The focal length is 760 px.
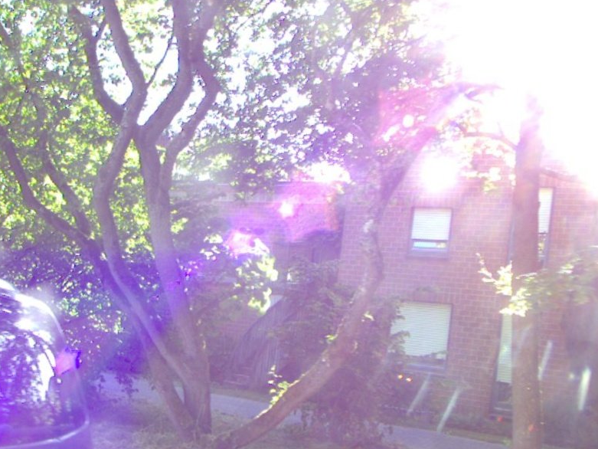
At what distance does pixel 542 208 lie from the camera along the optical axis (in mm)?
9598

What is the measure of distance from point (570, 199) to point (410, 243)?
351 cm

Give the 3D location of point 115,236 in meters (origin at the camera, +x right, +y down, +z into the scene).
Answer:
(-1.89, 0.10, 7.70)

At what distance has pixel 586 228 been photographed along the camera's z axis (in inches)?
741

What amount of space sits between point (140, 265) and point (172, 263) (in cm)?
166

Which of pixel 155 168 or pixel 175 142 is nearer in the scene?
pixel 175 142

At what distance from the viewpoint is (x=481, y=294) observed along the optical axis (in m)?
19.2

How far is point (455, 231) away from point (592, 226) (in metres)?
2.81

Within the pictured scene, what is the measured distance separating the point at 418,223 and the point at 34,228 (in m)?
12.1

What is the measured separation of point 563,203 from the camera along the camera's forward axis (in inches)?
750

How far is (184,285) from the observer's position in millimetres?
7886

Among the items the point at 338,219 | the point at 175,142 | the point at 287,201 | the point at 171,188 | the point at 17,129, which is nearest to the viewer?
the point at 175,142

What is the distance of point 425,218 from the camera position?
2005cm

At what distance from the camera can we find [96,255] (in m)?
8.33

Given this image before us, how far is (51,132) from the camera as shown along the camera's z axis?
8.56m

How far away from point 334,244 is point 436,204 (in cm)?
284

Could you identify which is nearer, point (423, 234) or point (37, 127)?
point (37, 127)

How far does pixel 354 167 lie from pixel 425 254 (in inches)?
410

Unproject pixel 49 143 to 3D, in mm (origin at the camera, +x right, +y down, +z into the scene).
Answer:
(-2722, -880, 8094)

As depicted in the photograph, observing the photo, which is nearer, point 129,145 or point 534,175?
point 129,145

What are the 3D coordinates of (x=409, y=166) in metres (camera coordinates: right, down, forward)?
(0.83, -0.43, 6.45)

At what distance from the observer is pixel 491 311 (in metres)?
19.1

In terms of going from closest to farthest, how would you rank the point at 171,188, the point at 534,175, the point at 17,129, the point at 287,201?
the point at 171,188 → the point at 17,129 → the point at 534,175 → the point at 287,201
